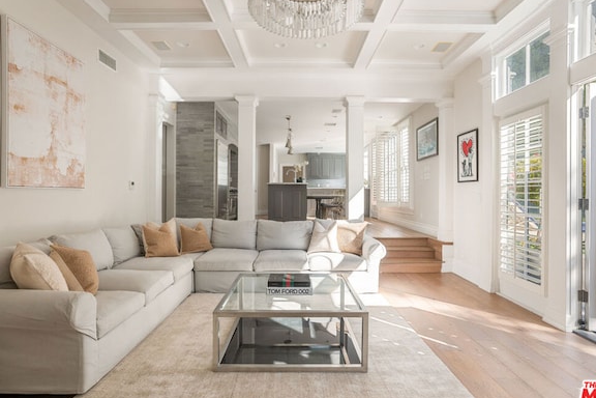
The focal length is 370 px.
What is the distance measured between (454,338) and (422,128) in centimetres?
494

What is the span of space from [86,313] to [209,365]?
85 centimetres

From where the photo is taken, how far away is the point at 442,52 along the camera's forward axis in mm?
5017

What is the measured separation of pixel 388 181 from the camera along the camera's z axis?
9675 millimetres

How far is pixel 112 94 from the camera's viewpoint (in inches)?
181

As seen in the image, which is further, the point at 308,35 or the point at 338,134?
the point at 338,134

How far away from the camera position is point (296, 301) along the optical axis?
2.64 m

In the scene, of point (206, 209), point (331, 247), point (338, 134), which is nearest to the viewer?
point (331, 247)

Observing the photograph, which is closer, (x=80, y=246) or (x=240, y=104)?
(x=80, y=246)

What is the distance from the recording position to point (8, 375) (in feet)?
7.02

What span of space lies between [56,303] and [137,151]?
359cm

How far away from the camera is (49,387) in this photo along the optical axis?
2141 mm

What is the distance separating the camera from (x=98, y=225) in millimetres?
4325

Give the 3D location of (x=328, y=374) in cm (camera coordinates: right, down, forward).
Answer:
(20, 112, 237)

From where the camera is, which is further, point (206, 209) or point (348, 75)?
point (206, 209)

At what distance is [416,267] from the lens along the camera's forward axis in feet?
18.3

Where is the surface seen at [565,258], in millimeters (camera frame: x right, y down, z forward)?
(2387, 530, 3288)

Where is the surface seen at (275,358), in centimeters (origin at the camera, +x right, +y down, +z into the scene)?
(-15, 108, 252)

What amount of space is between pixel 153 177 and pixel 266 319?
347cm

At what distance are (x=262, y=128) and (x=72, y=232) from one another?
22.8ft

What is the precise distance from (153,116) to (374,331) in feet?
14.8

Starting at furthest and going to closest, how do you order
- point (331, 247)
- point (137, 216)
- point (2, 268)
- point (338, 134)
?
point (338, 134) → point (137, 216) → point (331, 247) → point (2, 268)

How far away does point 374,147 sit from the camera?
11.2 meters
